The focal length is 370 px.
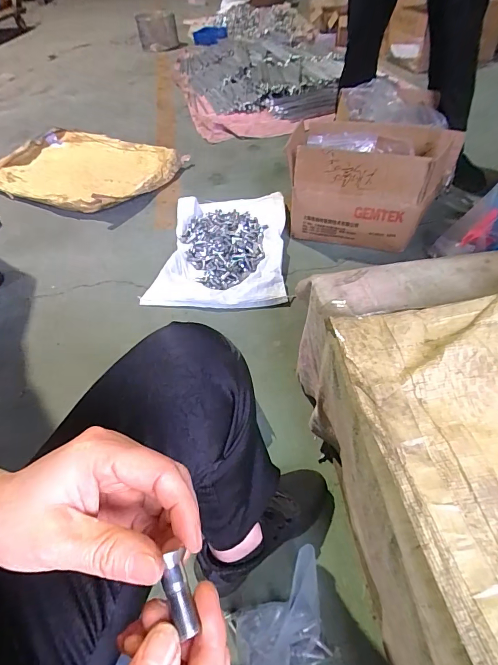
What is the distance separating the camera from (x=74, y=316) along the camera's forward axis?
39.74 inches

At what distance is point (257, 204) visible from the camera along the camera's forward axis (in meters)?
1.339

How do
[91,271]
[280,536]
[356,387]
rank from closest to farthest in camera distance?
[356,387] → [280,536] → [91,271]

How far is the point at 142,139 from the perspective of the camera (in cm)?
199.6

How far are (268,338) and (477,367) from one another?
548mm

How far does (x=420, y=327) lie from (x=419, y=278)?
0.136 m

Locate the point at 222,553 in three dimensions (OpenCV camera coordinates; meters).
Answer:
(-0.036, 0.302, 0.508)

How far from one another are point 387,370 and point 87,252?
1069 millimetres

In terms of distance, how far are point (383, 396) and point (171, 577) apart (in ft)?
0.976

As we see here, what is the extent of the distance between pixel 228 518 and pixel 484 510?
270 millimetres

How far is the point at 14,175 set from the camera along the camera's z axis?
1607 mm

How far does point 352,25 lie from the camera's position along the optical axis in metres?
1.235

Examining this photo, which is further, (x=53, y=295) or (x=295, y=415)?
(x=53, y=295)

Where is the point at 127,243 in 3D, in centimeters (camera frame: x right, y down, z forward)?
(-39.5, -29.0, 121.0)

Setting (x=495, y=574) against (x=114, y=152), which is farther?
(x=114, y=152)

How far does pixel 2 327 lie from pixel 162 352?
0.883 metres

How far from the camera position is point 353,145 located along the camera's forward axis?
1090 mm

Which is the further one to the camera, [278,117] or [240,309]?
[278,117]

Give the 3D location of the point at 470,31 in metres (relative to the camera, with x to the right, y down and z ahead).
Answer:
(0.683, -0.929, 1.149)

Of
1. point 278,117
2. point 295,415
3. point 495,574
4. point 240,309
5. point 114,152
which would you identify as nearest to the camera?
point 495,574

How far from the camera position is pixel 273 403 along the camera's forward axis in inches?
30.98

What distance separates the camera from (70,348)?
924mm

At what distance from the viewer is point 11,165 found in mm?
1684
